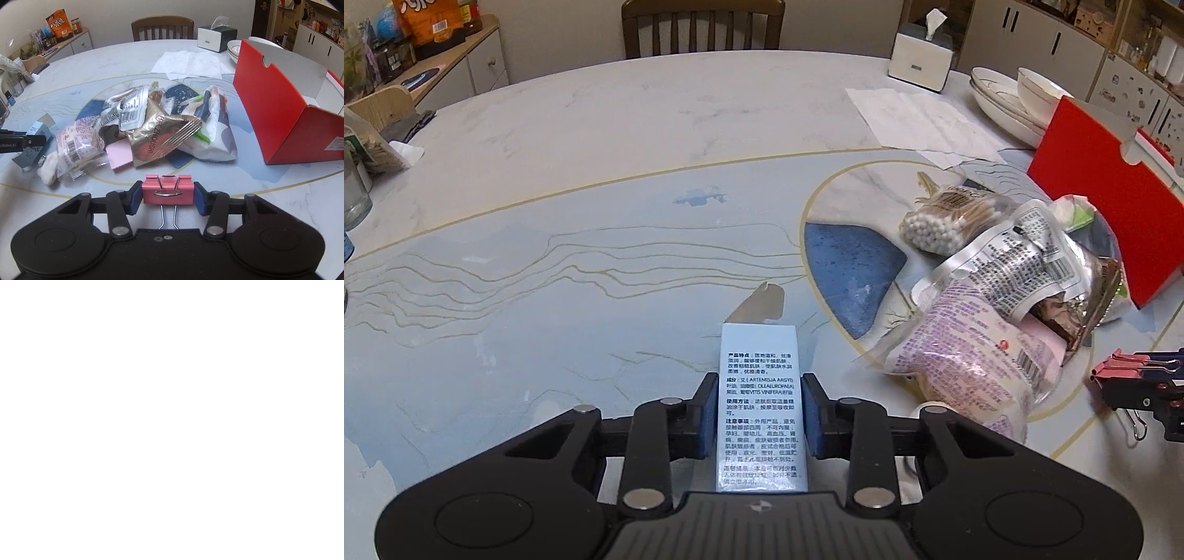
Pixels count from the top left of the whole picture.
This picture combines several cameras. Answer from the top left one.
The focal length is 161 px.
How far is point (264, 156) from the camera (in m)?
0.198
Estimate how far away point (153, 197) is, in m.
0.137
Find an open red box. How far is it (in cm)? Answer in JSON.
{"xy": [279, 103], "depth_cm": 15.4}
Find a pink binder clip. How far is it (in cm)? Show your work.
Location: (167, 190)
Edges: (168, 175), (168, 205)
Size in pixels = 205 - 175 = 30 px
Real size ~ 2.7 cm
Depth = focal length * real size / size in pixels = 161 * 2.7 / 30 = 14.5 cm
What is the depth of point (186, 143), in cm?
18.4
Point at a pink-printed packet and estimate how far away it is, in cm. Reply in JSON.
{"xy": [75, 142], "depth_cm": 17.2}
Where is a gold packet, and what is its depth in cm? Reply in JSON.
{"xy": [164, 134], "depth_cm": 17.4}
